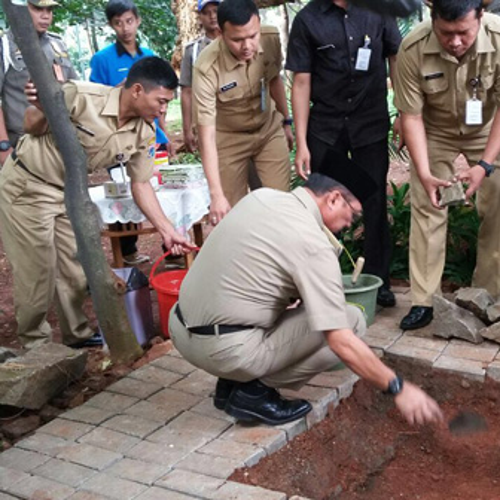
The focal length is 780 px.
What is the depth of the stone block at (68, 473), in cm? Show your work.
Edge pixels: (33, 471), (95, 471)
True size ≈ 23.6 cm
Size in the image = 95 - 33 = 62 px
Distance from the camera = focal length · true size / size in the image = 780 · 23.6 / 62 = 296.9 cm
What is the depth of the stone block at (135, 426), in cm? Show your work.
Edge pixels: (101, 424), (162, 424)
True size ≈ 25.8 cm
Size in the image = 162 - 101 = 61 px
Distance from the camera = focal length · true size / size in the image = 780 · 25.8 / 61 = 329.9 cm
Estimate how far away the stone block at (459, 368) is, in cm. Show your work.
Edge pixels: (434, 362), (485, 373)
True size ≈ 25.7 cm
Size in the image = √((485 - 434)² + (373 - 362)²) = 52 px
Distance from the camera = focal length · true size / size in the image = 780 · 25.7 / 52 = 385.5 cm
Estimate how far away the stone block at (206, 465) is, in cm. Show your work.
Edge pixels: (176, 467), (243, 461)
True size ≈ 25.4 cm
Size in the image = √((243 - 176)² + (467 - 461)²) = 67 px
Distance from the camera = focal length · true size / size in the image = 780 · 25.4 / 67 = 295.7 cm
